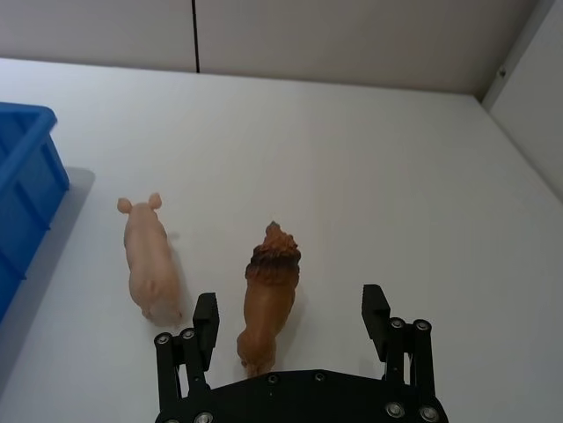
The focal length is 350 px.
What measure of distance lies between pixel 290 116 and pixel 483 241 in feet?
0.85

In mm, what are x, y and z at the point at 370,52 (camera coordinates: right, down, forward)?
(128, -224, 485)

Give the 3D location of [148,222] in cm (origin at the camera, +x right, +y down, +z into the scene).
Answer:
(-9.1, 0.7, 23.9)

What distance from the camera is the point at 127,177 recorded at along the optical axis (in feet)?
1.10

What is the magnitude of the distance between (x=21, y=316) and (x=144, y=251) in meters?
0.10

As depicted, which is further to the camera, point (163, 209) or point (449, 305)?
point (163, 209)

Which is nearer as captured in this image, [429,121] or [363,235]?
[363,235]

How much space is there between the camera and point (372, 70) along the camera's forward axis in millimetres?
505

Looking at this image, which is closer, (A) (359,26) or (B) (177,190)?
(B) (177,190)

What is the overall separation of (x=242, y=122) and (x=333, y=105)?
0.13 metres

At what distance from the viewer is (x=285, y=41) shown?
47.3 centimetres

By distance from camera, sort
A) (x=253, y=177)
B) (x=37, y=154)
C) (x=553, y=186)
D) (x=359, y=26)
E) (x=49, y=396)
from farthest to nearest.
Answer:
1. (x=359, y=26)
2. (x=553, y=186)
3. (x=253, y=177)
4. (x=37, y=154)
5. (x=49, y=396)

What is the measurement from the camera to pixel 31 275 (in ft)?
0.82

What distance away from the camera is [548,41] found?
0.41 metres

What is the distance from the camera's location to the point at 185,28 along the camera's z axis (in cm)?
45.7

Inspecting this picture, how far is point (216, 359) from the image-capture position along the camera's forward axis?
0.23m

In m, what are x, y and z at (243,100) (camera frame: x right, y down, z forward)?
(-0.048, -0.145, 0.454)

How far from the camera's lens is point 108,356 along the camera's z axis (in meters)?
0.22

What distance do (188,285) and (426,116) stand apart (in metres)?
0.39

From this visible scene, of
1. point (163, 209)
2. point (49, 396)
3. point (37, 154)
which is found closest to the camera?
point (49, 396)

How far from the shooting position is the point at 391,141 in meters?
0.43

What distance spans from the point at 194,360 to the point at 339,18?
458 mm

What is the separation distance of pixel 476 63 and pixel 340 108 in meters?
0.22
